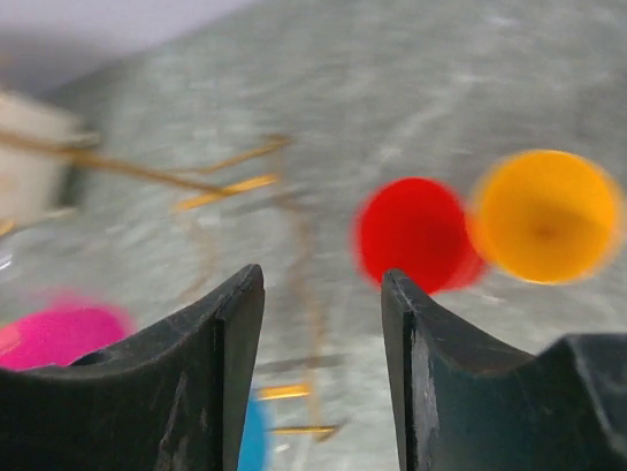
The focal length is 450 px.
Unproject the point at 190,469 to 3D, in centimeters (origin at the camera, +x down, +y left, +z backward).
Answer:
(4.0, 2.1, -8.0)

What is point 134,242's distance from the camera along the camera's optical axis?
0.674m

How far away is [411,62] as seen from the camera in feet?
1.603

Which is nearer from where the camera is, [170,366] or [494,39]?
[170,366]

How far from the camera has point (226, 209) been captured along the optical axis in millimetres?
596

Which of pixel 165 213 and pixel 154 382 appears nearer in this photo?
pixel 154 382

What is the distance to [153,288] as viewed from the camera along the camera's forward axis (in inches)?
25.48

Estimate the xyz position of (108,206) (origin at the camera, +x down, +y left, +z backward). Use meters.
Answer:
(-0.045, 0.313, -0.707)

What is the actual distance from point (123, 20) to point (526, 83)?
0.541m

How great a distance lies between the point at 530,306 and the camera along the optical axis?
41.3 cm

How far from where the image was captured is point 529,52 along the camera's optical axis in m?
0.429

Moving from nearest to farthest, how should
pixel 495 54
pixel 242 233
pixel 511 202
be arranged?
pixel 511 202
pixel 495 54
pixel 242 233

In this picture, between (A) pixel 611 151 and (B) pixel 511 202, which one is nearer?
(B) pixel 511 202

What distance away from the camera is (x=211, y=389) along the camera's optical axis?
0.292 feet

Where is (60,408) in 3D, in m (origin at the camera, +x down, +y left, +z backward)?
(0.016, 0.024, -0.044)

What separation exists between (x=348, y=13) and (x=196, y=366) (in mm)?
540

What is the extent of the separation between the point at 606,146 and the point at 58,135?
690mm

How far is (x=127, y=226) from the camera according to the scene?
684 millimetres

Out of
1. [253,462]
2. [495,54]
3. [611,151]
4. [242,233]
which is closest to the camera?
[253,462]

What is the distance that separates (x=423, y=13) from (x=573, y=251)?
0.342 m

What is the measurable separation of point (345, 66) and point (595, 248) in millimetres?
366

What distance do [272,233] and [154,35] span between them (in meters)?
0.369

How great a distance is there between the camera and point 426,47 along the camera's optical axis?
482 mm
